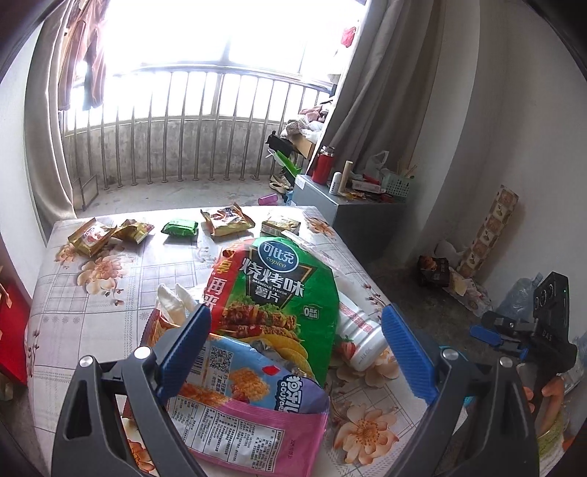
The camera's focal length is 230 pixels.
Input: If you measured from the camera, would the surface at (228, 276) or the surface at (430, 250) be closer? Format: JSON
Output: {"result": "surface at (228, 276)"}
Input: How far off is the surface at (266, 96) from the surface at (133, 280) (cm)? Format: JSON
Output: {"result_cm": 191.5}
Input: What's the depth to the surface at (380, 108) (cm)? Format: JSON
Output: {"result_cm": 104.0}
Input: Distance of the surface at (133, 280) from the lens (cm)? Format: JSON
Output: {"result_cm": 30.3}
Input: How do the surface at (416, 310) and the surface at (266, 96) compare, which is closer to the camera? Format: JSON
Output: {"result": "surface at (416, 310)"}
